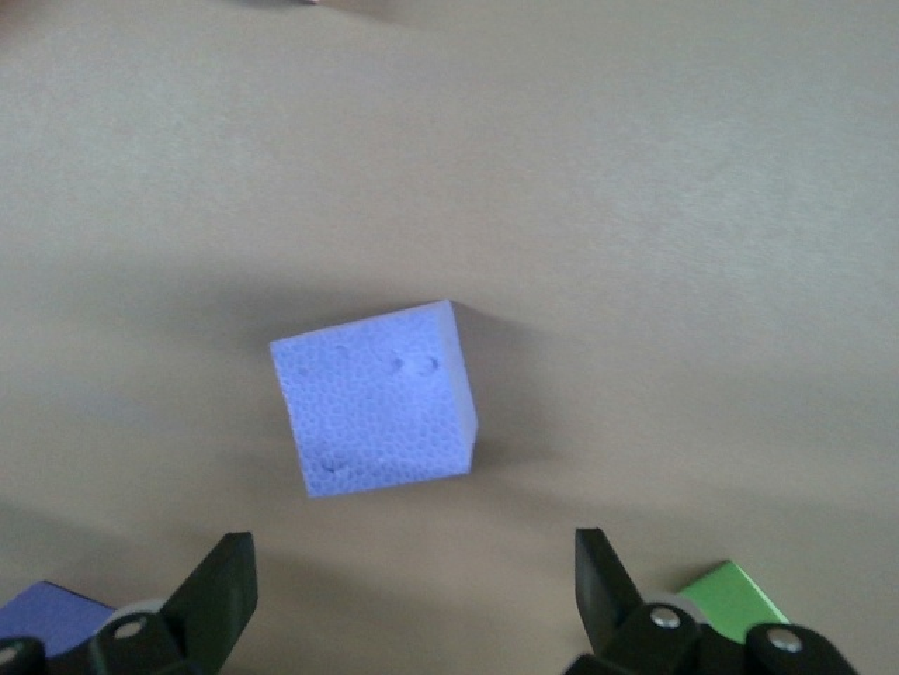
Input: In a mirrored, selfie-style preview of this shot, which way from the purple block at (48, 612) is the cyan block at (375, 390): left or right?
Output: left
Input: Measuring in pixels up from the bottom edge of the photo, is the purple block at (48, 612) at a greater height than the cyan block at (375, 390)?
Output: no
Input: To centre the purple block at (48, 612) in the photo, should the purple block at (48, 612) be slid right or left, as seen from the camera?
Output: right
Input: Which one, the cyan block at (375, 390) or the green block at (725, 594), is not the rightmost of the two?
Output: the cyan block
Input: Which direction, left or right, in the camera's frame, would you tell someone to slide the gripper so it sits level with the green block at (725, 594) side to side?
Output: right
